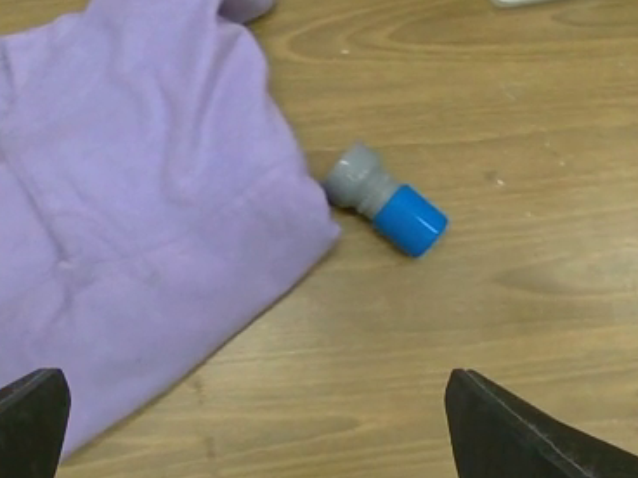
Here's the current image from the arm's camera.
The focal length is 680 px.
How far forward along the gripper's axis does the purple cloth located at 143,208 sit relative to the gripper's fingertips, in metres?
0.169 metres
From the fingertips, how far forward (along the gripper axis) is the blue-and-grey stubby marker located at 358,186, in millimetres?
182 millimetres
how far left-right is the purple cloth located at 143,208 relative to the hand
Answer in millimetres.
left by 63 millimetres
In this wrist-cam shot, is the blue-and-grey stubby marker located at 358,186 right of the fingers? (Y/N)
Y
